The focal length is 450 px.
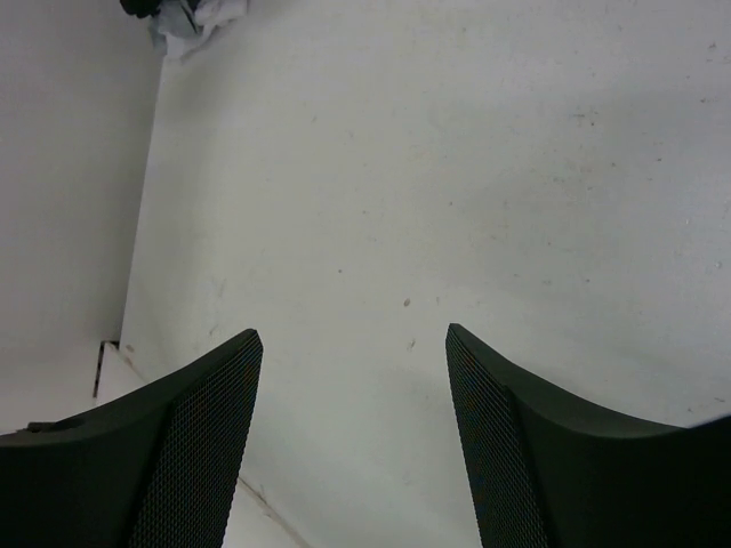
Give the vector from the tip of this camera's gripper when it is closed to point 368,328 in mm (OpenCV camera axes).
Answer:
(6, 17, 172)

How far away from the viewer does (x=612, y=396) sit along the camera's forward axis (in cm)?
20.8

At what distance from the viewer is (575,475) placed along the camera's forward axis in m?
0.056

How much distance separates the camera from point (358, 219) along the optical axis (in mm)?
338

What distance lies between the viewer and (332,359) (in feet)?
1.131

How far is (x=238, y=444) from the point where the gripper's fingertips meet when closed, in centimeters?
4.8

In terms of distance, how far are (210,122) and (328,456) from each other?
0.400 m

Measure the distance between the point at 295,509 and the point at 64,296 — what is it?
0.531 metres

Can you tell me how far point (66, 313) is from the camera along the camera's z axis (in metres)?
0.679

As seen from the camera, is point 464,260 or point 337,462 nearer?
point 464,260

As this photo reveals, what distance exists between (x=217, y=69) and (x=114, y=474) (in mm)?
556

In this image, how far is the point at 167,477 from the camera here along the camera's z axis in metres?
0.081

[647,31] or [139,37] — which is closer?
[647,31]

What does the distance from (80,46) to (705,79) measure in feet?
2.437

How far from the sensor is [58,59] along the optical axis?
24.15 inches

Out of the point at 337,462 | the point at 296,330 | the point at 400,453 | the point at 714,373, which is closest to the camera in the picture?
the point at 714,373

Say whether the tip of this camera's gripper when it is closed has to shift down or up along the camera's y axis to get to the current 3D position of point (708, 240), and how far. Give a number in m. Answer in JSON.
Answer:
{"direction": "up", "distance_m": 0.035}

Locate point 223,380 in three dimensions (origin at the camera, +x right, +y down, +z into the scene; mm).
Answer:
(-36, 25, 111)

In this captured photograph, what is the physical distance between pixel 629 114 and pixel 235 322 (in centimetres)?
37.2

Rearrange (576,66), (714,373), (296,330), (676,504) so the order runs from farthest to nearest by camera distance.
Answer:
(296,330) → (576,66) → (714,373) → (676,504)

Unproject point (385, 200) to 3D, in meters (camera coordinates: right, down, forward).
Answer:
(0.013, -0.055, 0.319)

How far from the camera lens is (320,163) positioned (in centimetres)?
37.4

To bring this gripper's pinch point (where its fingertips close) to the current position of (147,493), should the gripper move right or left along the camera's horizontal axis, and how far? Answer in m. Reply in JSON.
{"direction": "left", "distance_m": 0.031}

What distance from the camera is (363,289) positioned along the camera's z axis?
0.327 m

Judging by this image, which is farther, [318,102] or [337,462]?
[318,102]

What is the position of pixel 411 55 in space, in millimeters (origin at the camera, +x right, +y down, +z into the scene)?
(31, -156, 313)

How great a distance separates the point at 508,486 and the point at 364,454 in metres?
0.247
